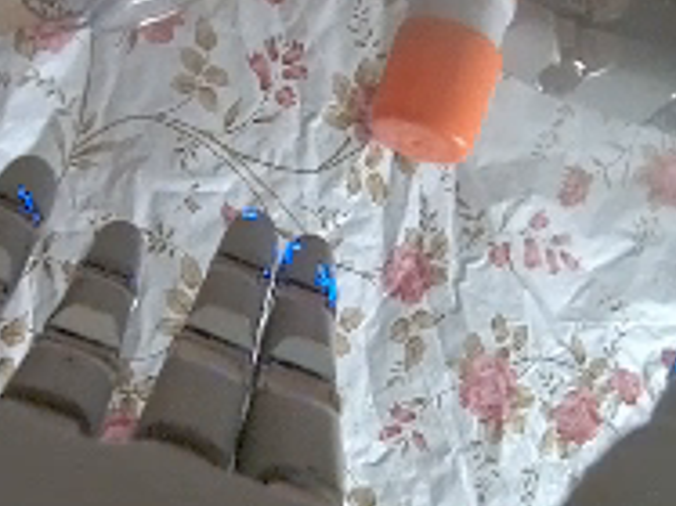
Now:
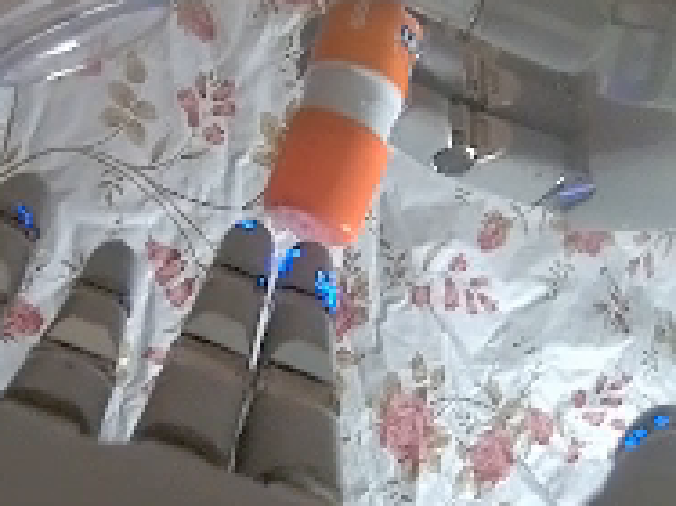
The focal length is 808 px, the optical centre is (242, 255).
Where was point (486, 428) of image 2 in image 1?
[571, 388]
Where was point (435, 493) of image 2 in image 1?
[520, 454]
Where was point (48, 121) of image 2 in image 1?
[121, 90]
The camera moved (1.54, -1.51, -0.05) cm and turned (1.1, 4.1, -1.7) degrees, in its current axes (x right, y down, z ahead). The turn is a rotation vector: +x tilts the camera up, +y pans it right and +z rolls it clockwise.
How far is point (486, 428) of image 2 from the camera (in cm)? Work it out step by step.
Match in image 1: (571, 388)
Lens distortion: small, but non-square pixels can throw off triangulation
Depth ≈ 75.3 cm
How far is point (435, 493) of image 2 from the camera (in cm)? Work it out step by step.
Match in image 1: (520, 454)
Lens distortion: small, but non-square pixels can throw off triangulation
Depth ≈ 72.1 cm
